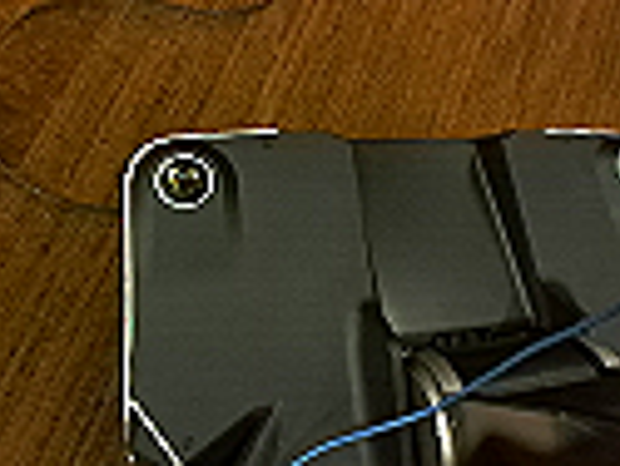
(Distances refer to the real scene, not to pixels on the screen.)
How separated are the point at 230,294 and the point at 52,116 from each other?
19.14 inches

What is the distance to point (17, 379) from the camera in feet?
2.127

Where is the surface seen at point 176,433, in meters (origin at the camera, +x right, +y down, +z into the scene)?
(-0.111, 0.168, 0.386)

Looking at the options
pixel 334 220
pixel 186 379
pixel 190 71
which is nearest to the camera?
pixel 186 379

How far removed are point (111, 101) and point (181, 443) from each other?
548mm

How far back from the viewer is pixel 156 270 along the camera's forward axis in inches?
16.38

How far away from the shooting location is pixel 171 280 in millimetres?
416

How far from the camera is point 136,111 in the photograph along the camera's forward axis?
2.390 ft

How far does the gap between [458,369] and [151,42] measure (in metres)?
0.689

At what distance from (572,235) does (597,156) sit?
4.59 inches

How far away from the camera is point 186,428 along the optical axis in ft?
1.272

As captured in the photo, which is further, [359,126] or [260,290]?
[359,126]

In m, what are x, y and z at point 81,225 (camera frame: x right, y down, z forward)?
(-0.332, -0.011, 0.690)

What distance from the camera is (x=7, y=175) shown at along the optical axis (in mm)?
687

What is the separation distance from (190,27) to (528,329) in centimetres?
69.0

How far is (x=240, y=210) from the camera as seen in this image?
1.445 ft

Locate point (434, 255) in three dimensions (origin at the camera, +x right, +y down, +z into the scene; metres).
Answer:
(0.139, 0.025, 0.495)

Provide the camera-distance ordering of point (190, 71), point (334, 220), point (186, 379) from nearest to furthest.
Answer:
point (186, 379), point (334, 220), point (190, 71)

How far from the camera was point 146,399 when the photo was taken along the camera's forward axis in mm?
392

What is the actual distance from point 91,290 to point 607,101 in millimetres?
1047

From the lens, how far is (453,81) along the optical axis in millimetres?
855

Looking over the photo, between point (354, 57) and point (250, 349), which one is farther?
point (354, 57)

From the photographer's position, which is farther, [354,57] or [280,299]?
[354,57]
